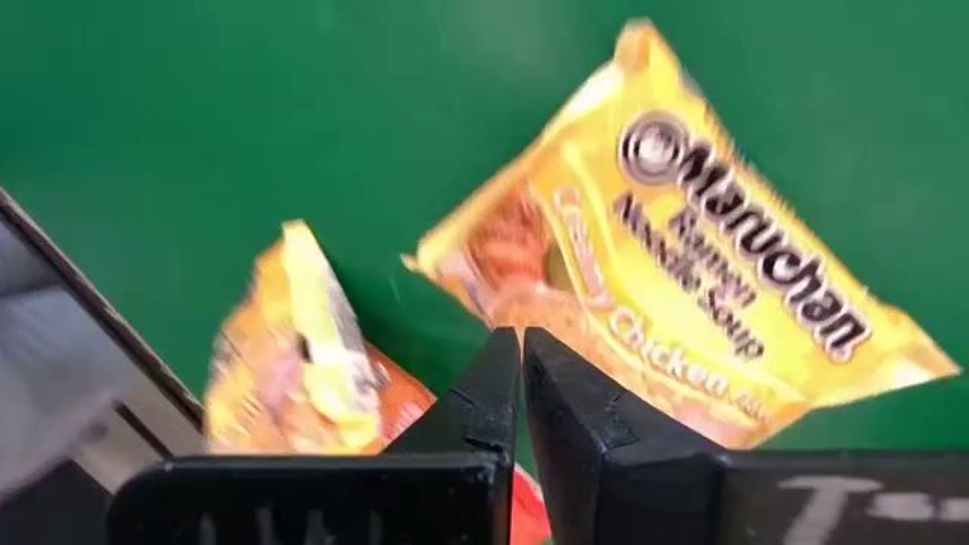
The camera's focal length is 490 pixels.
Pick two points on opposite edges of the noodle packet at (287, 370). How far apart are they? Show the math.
True size ≈ 9.0 cm
Edges: (204, 433), (355, 320)
Size in pixels = sqrt((355 - 204)^2 + (433 - 320)^2) = 189 px
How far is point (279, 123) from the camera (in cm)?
21.6
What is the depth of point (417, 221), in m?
0.217
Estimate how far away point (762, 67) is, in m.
0.160
